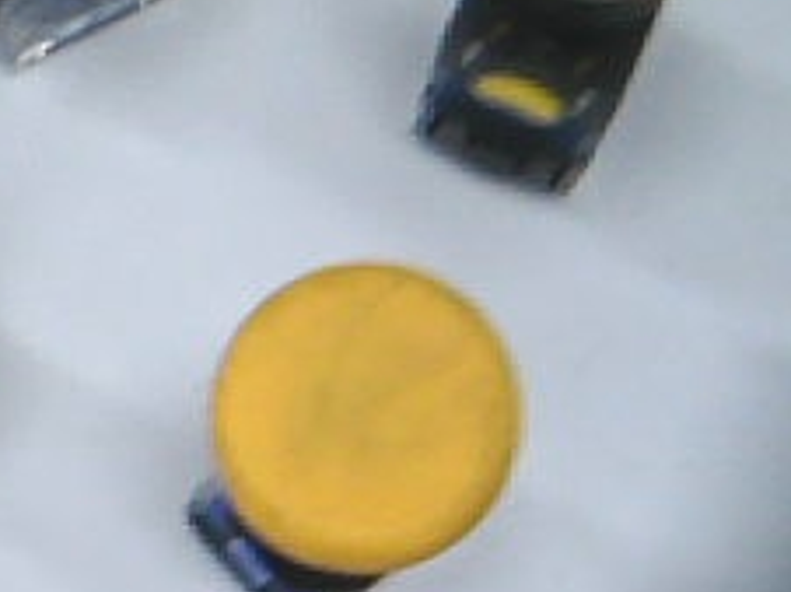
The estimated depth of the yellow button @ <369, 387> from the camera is 21 cm.
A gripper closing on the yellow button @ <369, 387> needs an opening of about 4 cm.
